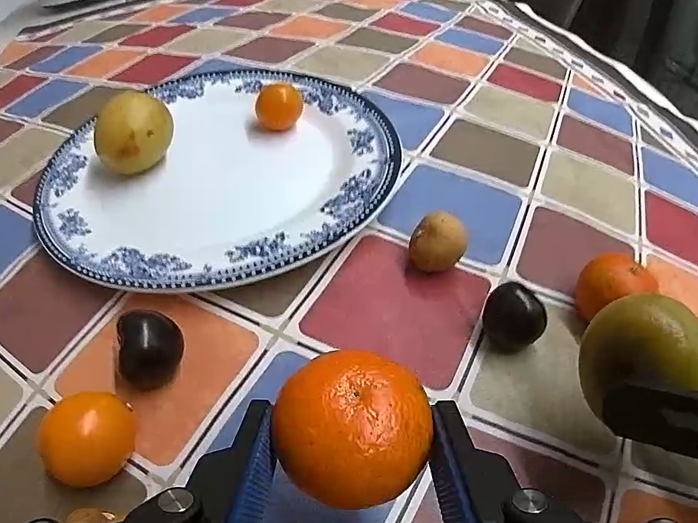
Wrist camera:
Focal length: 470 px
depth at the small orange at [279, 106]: 11 inches
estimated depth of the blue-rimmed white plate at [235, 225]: 9 inches
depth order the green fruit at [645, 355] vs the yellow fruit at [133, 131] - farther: The yellow fruit
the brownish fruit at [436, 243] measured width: 1 inch
